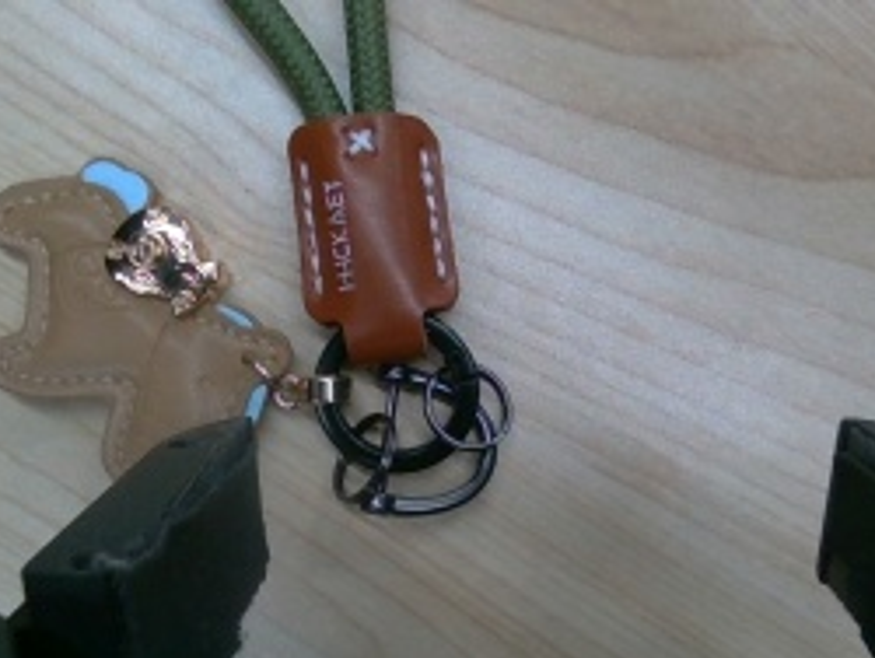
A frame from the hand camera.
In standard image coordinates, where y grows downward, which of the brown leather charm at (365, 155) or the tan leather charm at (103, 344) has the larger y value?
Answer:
the tan leather charm
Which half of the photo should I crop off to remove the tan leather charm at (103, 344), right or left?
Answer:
left
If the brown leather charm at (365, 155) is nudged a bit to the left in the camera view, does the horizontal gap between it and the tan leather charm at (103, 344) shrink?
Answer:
yes
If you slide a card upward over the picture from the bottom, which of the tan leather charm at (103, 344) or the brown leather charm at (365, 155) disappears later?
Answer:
the brown leather charm
